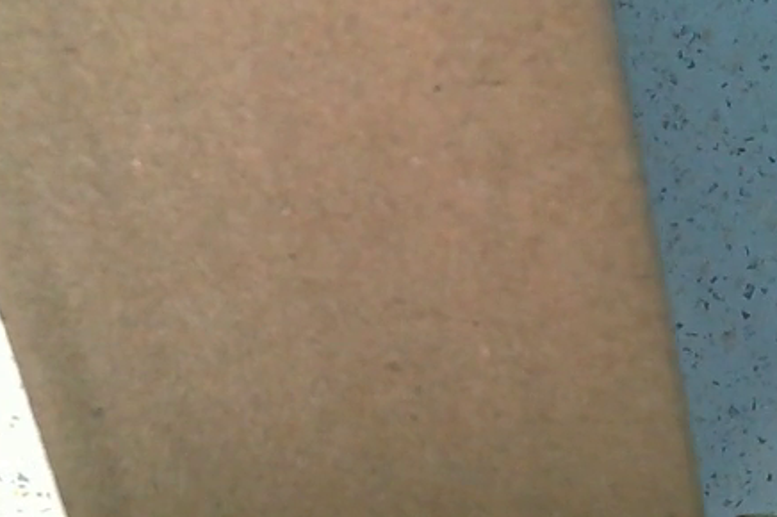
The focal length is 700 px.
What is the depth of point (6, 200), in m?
0.051
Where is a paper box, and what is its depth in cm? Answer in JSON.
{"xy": [309, 250], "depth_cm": 5.3}
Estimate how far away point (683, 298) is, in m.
0.222
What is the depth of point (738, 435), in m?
0.231
